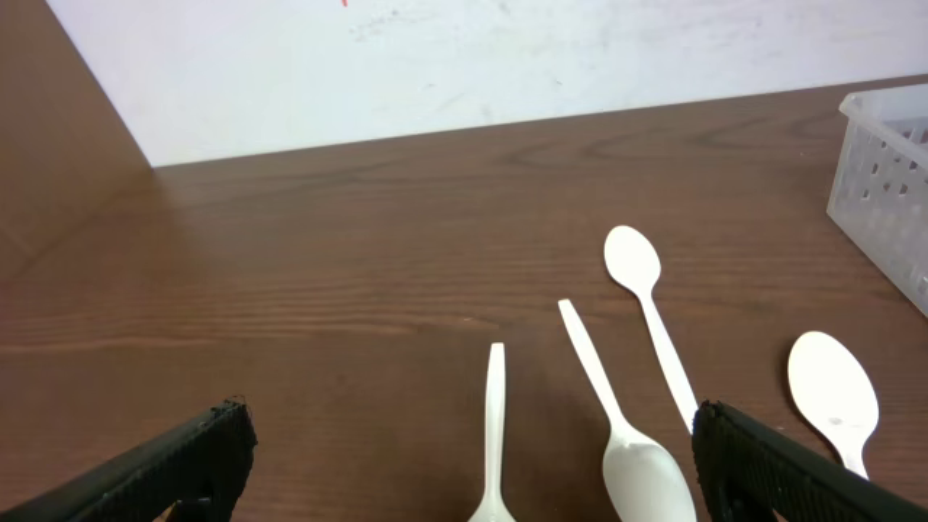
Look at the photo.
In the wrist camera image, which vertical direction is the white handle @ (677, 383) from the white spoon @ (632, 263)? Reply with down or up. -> down
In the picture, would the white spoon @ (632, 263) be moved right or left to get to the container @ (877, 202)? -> right
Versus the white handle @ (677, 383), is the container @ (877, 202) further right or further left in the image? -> right
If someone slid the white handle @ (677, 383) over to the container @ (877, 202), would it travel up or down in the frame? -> up
